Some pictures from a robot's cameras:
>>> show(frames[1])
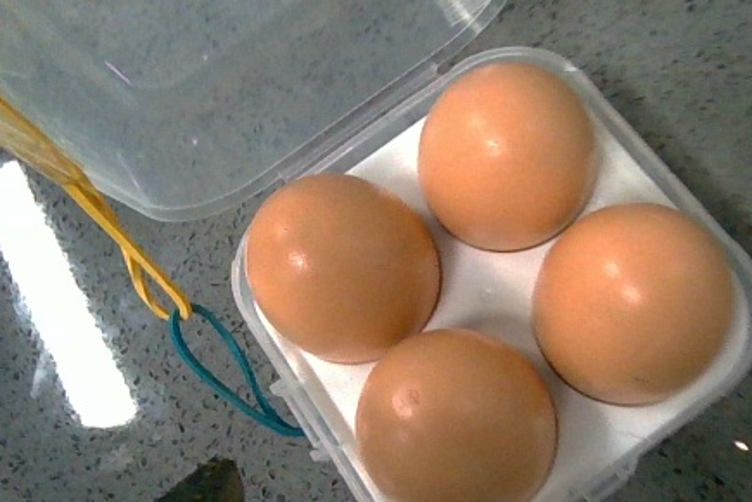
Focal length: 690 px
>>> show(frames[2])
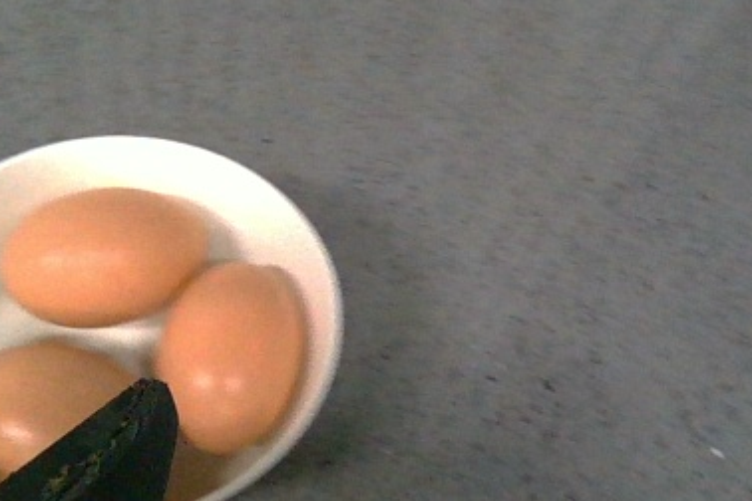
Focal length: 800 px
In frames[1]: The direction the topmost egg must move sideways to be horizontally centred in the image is left.
